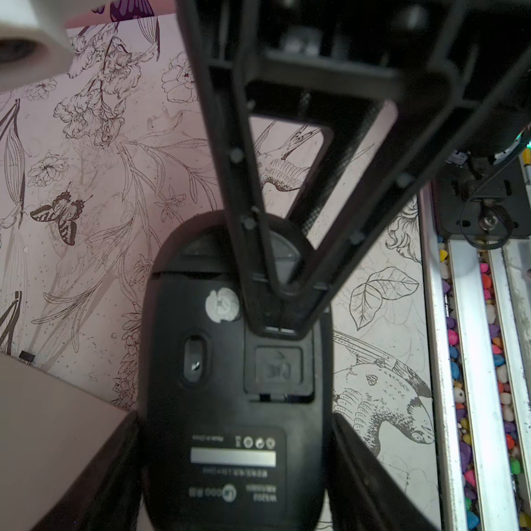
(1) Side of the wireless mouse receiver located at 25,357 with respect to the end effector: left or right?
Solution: left
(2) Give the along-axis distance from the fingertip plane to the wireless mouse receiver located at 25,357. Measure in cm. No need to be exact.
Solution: 17 centimetres
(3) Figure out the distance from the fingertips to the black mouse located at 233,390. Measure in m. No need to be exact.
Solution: 0.02 metres
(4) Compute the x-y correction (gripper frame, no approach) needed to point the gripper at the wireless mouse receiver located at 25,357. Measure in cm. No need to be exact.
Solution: 22 centimetres left, 14 centimetres down
